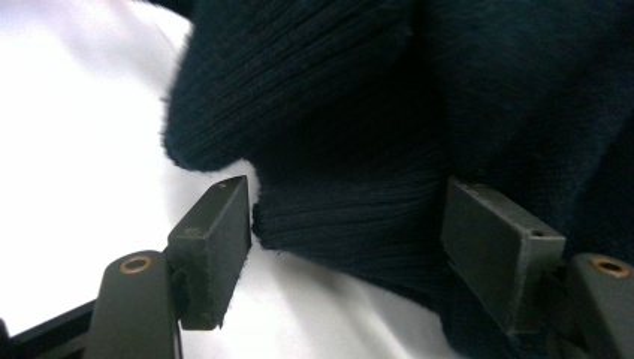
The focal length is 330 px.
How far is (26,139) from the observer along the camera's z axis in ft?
0.459

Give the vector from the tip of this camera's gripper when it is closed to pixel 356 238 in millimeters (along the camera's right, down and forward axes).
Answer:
(5, 14, 0)

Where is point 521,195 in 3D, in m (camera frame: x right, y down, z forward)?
(0.060, 0.005, 0.095)

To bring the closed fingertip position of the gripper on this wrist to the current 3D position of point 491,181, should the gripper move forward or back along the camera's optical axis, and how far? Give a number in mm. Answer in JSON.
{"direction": "back", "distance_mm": 23}

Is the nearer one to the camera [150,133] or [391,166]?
[391,166]

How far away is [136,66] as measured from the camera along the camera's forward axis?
167mm

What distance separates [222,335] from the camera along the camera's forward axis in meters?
0.120

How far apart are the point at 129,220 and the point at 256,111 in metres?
0.082

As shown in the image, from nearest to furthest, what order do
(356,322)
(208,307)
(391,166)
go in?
(208,307) → (391,166) → (356,322)

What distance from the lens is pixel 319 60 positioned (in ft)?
0.267

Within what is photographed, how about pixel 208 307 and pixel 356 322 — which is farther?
pixel 356 322

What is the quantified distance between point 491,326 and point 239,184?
8.3 centimetres

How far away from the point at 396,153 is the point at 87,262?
12.2 centimetres

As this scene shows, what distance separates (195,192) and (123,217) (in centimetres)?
3.0

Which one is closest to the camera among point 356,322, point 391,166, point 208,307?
point 208,307

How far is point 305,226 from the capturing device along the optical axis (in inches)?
4.35

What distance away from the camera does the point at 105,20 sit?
0.177m

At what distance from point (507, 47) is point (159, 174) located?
137 millimetres

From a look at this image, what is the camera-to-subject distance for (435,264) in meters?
0.120

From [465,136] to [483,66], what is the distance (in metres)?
0.023

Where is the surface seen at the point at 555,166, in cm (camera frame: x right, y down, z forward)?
(7.2, -0.4, 9.7)

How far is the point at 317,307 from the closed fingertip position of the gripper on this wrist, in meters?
0.049

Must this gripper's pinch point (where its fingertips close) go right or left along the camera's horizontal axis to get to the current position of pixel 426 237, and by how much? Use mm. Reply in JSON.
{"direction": "right", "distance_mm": 31}

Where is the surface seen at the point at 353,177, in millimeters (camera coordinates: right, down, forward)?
(12, -1, 108)

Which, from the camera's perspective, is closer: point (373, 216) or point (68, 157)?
point (373, 216)

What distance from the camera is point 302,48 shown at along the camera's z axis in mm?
81

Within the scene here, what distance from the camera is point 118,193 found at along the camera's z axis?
0.449 ft
